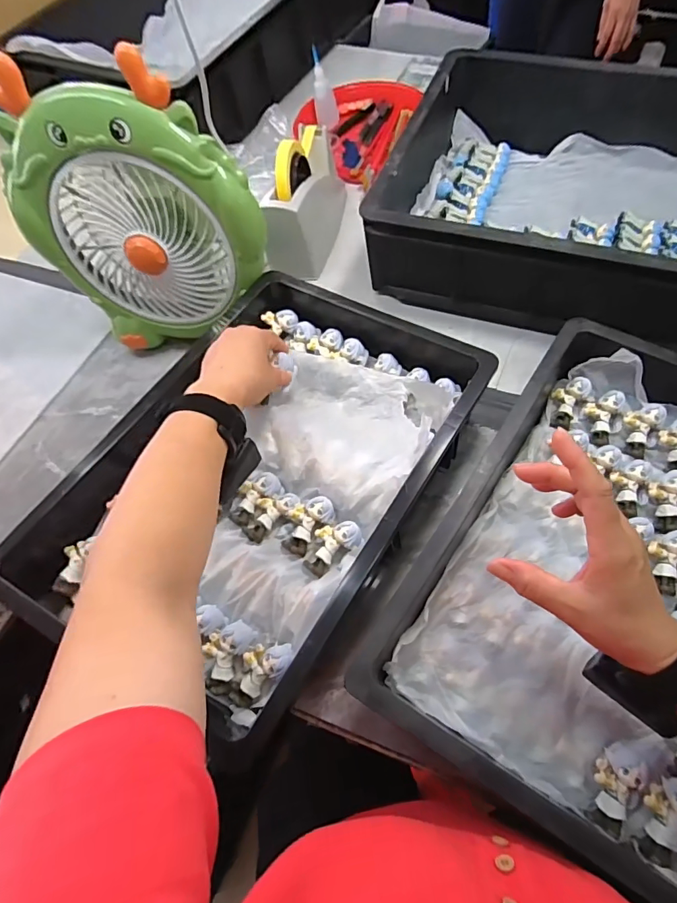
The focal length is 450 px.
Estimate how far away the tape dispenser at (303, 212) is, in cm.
65.7
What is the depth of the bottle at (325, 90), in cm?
78.8
